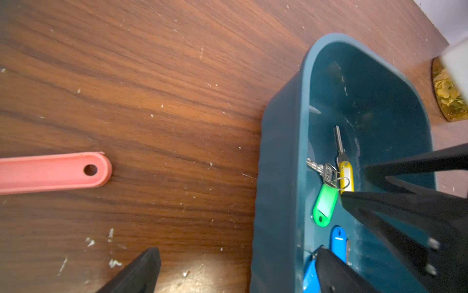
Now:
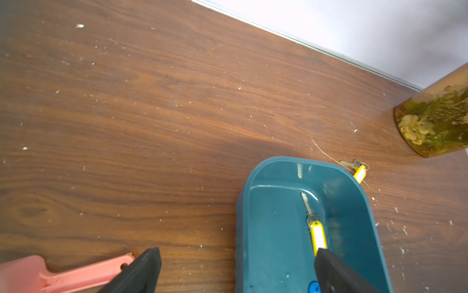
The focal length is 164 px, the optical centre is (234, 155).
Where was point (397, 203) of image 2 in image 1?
hidden
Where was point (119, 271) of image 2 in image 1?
[83, 177]
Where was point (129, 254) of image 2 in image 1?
[100, 153]
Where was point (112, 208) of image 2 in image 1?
[65, 78]
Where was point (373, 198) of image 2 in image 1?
hidden
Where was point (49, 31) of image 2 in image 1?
out of view
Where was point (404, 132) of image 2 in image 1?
[437, 89]
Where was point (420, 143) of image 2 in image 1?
[449, 103]
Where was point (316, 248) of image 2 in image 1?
[343, 189]
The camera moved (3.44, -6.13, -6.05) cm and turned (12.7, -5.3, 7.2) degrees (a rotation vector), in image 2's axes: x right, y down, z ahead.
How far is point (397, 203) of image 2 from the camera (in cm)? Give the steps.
In image 1: hidden, so can't triangulate
Estimated depth ~ 31.6 cm
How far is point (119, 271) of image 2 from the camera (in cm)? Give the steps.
In image 1: (83, 177)
Lens distortion: small, but non-square pixels can throw off triangulation
Estimated depth ~ 15.6 cm
